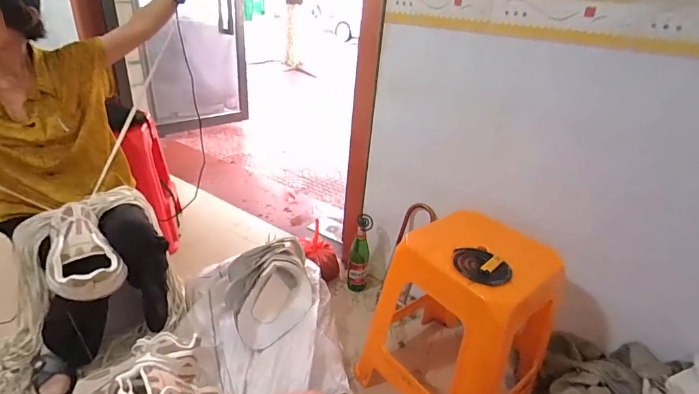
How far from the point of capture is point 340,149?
9.061 feet

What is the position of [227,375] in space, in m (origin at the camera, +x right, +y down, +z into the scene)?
(-0.324, 0.471, 0.997)

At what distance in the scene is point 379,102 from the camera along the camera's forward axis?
118.9 centimetres

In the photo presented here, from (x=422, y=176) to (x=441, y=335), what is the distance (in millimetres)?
552

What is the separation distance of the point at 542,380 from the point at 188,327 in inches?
39.22

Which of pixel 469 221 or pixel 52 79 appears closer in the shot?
pixel 469 221

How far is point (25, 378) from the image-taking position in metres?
0.982

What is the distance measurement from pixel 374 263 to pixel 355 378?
18.33 inches

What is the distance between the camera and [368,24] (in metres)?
1.154

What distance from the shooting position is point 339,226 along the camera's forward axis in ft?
5.716

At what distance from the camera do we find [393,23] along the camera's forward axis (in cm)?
107.0

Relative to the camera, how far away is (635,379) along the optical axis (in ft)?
3.089

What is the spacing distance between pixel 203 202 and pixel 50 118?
2.807 ft

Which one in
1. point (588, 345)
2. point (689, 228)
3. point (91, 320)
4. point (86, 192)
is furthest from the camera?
point (588, 345)

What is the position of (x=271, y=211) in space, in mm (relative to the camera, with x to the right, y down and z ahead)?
(-397, 74, 1910)

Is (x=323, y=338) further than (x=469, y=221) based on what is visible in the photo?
Yes

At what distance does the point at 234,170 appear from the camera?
2.343m

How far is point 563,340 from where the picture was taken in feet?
3.725

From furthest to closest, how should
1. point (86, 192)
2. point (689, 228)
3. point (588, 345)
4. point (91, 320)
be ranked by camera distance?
point (588, 345) > point (86, 192) > point (91, 320) > point (689, 228)

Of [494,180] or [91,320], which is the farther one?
[494,180]

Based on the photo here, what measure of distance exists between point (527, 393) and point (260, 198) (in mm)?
1552

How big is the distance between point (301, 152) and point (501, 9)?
2.064m

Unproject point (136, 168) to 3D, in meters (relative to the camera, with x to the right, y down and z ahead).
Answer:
(-0.749, -0.101, 1.325)
